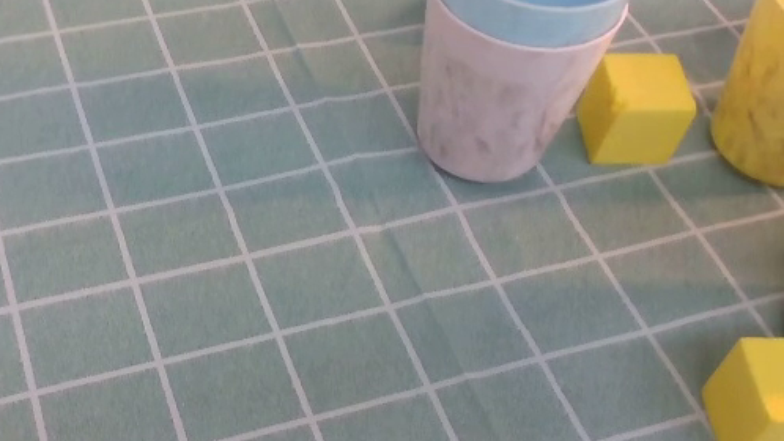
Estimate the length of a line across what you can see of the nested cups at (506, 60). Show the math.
Actual size ≈ 6.7 cm
Endpoints: (423, 56), (595, 66)
Apparent size = √((595 − 423)² + (66 − 56)²) = 172 px
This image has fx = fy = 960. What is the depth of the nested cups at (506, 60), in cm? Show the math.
Distance = focal length × actual size / apparent size = 960 × 6.7 / 172 = 37.4 cm
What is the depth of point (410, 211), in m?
0.416
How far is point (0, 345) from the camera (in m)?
0.366
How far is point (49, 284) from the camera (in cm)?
38.3
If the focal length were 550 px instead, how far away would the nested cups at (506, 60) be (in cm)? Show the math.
Distance = focal length × actual size / apparent size = 550 × 6.7 / 172 = 21.4 cm
